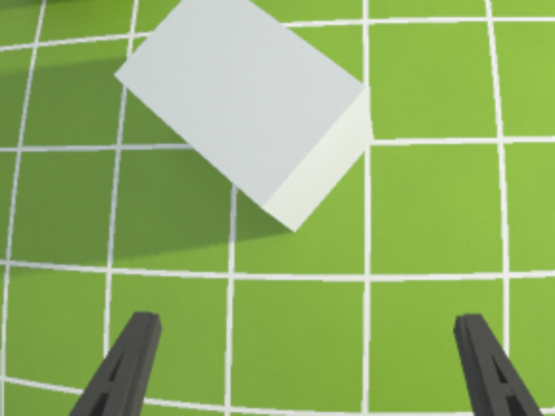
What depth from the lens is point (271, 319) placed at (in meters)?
0.240

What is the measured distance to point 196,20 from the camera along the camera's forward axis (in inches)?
7.78

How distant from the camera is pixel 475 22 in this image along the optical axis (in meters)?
0.243

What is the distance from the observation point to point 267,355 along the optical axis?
238mm

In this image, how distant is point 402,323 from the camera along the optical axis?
0.754ft

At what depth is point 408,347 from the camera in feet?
0.747

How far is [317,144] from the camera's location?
7.25 inches

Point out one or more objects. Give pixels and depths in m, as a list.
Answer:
- block (252, 98): 0.189 m

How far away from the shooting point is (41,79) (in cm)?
27.9

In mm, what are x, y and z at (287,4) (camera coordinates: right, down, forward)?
(4, -91, 260)
